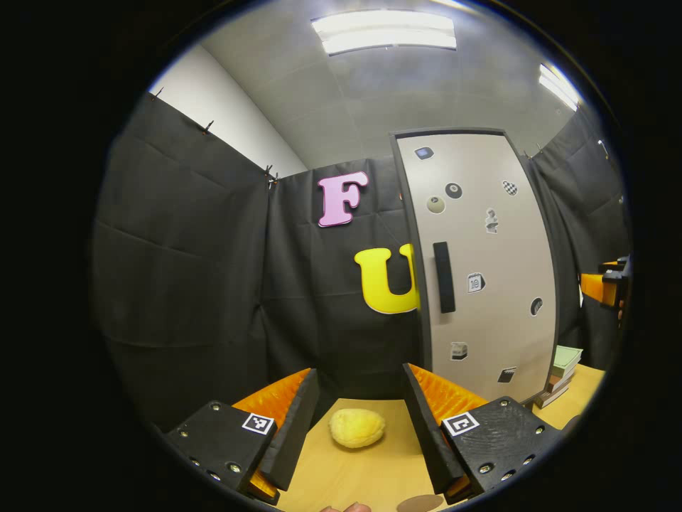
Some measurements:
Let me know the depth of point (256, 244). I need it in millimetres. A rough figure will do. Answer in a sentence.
The camera is separated from point (256, 244) by 1191mm.

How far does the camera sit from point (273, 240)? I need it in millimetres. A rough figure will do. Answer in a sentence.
Point (273, 240) appears at a camera distance of 1206mm.

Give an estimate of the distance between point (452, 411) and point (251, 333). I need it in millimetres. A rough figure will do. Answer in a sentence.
The Euclidean distance from point (452, 411) to point (251, 333) measures 1086mm.

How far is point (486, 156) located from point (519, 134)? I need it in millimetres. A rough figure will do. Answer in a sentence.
As the crow flies, point (486, 156) to point (519, 134) is 2598mm.

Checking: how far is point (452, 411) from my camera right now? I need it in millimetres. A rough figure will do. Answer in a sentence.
Measured from the camera, point (452, 411) is 80mm away.

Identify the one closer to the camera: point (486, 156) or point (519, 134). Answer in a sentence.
Comparing point (486, 156) with point (519, 134), the nearer to the camera is point (486, 156).

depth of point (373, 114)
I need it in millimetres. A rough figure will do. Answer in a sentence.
Point (373, 114) sits 2036mm from the camera.

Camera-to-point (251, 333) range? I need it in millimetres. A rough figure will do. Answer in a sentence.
Measured from the camera, point (251, 333) is 986mm away.

